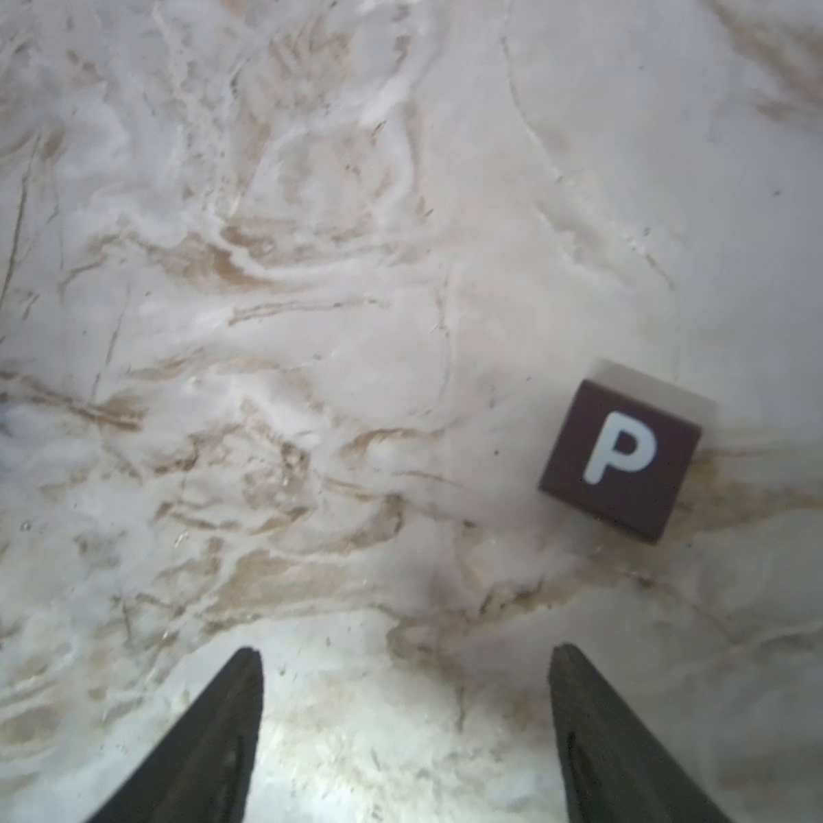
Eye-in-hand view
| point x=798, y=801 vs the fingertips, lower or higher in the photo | Lower |
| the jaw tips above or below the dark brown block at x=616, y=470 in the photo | Below |
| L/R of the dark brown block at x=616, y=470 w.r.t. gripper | Right |
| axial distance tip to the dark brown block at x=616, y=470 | 0.03 m |
